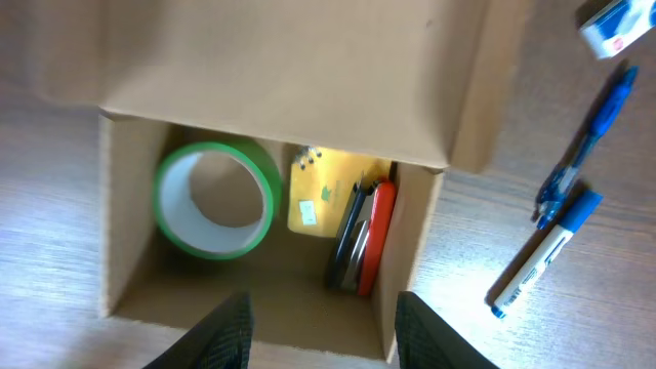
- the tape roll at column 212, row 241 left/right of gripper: Left.
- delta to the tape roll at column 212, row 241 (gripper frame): 9.2 cm to the left, 8.2 cm down, 15.2 cm forward.
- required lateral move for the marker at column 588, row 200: Right.
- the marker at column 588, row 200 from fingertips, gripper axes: 22.5 cm to the right, 5.9 cm down, 18.1 cm forward.
